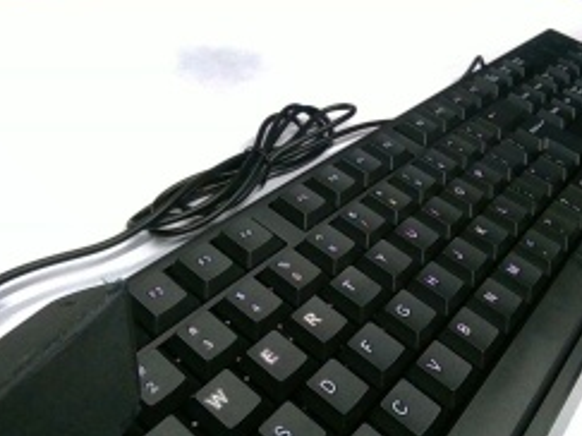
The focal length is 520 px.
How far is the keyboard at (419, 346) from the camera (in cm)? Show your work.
Real span ≈ 12.9 cm
Opposite edges: (203, 235), (554, 415)
Span in the image = √((554 − 203)² + (415 − 235)²) = 394 px
Distance = focal length × real span / span in the image = 520 × 12.9 / 394 = 17.0 cm
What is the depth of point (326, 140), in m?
0.256
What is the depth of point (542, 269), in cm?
19.9
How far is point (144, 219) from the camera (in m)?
0.197
